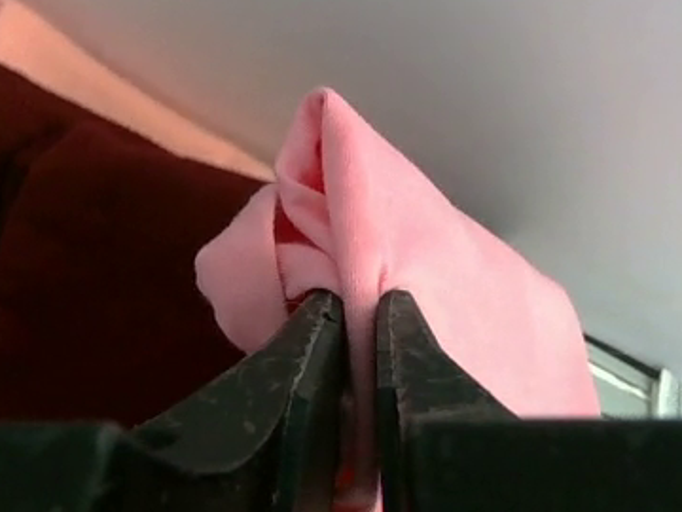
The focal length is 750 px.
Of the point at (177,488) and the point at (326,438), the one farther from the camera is the point at (326,438).
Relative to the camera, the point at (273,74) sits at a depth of 28.5 cm.
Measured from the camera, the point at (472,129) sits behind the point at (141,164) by 6.9 cm.
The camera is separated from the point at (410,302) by 13.4 cm.
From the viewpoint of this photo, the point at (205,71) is 29.0 cm away.
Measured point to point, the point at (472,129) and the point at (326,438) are 20.2 cm apart.
